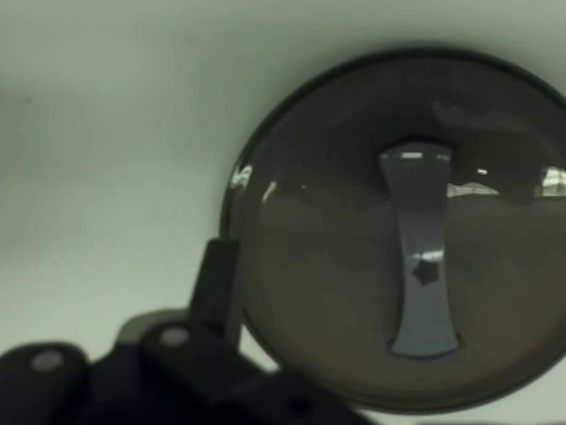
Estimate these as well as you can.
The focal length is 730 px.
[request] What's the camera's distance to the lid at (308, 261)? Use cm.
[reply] ~21.4 cm
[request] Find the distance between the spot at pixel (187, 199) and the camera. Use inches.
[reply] ~8.4 in
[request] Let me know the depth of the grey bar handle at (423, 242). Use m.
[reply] ~0.206 m
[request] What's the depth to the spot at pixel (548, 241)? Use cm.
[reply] ~20.8 cm
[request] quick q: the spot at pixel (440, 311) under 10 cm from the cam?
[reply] no
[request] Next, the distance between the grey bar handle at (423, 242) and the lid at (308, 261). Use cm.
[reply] ~3.3 cm
